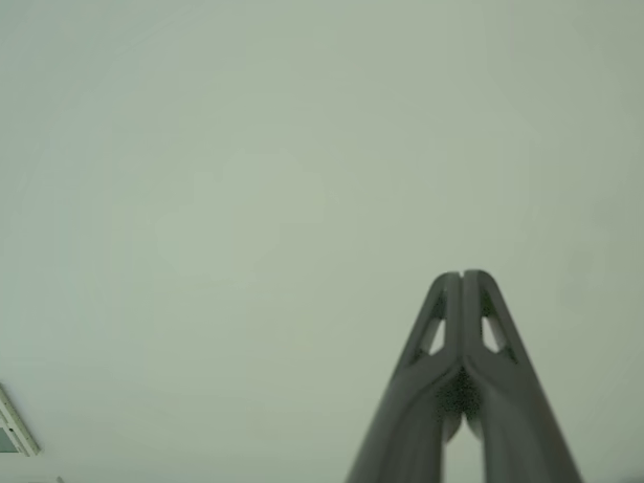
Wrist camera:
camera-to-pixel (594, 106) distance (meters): 0.533
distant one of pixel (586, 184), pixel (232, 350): pixel (232, 350)
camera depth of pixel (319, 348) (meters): 0.756
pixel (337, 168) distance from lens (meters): 0.625
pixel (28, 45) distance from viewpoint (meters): 0.617
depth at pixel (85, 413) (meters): 0.881
